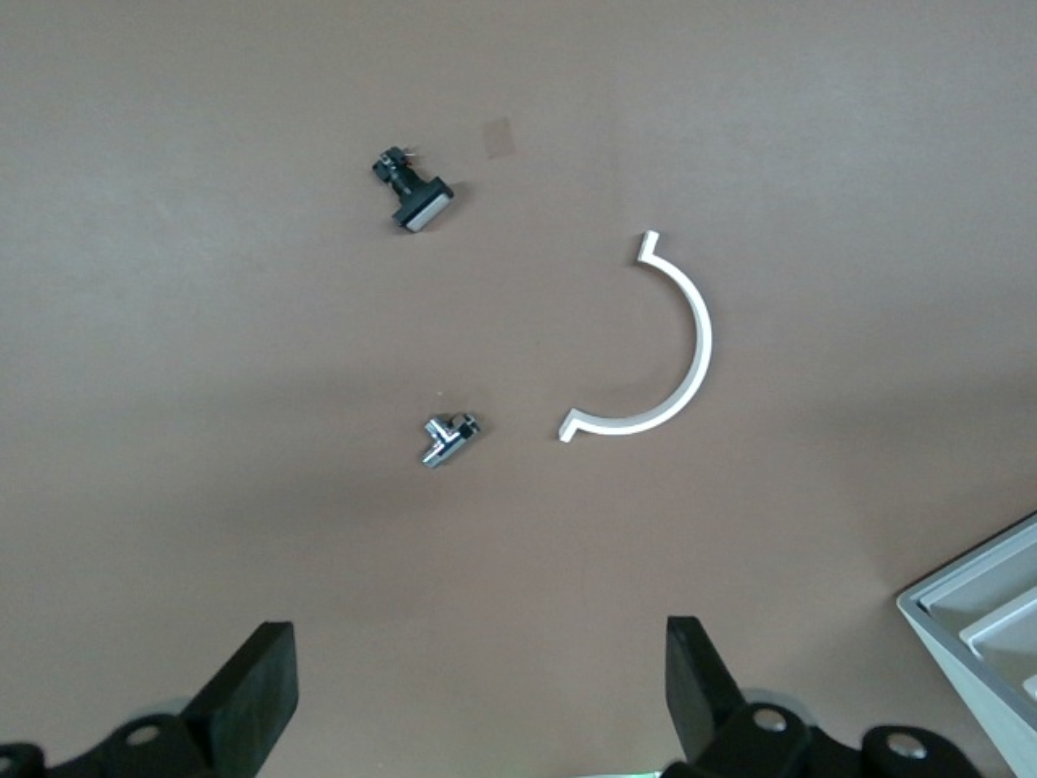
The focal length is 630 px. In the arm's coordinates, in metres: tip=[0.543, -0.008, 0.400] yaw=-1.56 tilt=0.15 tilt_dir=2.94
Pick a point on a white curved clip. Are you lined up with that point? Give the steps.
White curved clip: pixel (668, 409)
Going straight down, the gripper lands at: (525, 360)
Gap right in the image ≈ 0.126 m
Gap up in the image ≈ -0.043 m
Image right, in the arm's axes = (cos(yaw), sin(yaw)) = (cos(-1.56), sin(-1.56)) = (0.011, -1.000)
Image up, in the arm's axes = (-sin(yaw), cos(yaw)) = (1.000, 0.011)
Move = gap right × image right + gap up × image up = 0.126 × (0.011, -1.000) + (-0.043) × (1.000, 0.011) = (-0.042, -0.126) m
New position = tip + move = (0.543, -0.008) + (-0.042, -0.126) = (0.501, -0.134) m
Distance to move = √((-0.042)² + (-0.126)²) = 0.133 m
Lined up (within 0.02 m)? 0.133 ≥ 0.02, so no
